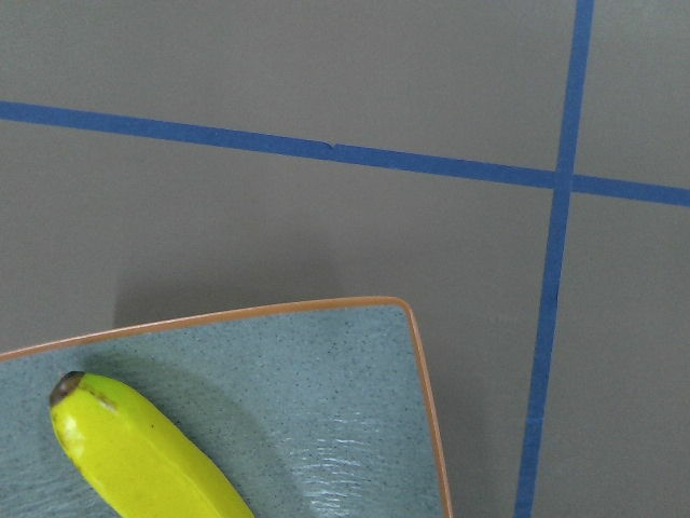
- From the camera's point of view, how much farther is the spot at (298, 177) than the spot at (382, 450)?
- Roughly 0.049 meters farther from the camera.
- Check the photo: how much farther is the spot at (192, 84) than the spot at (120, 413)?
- My estimate is 0.066 meters.
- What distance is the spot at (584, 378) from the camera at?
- I'd estimate 0.290 meters.
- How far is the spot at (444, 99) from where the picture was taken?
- About 0.284 meters from the camera.
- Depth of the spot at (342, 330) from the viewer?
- Roughly 0.222 meters.
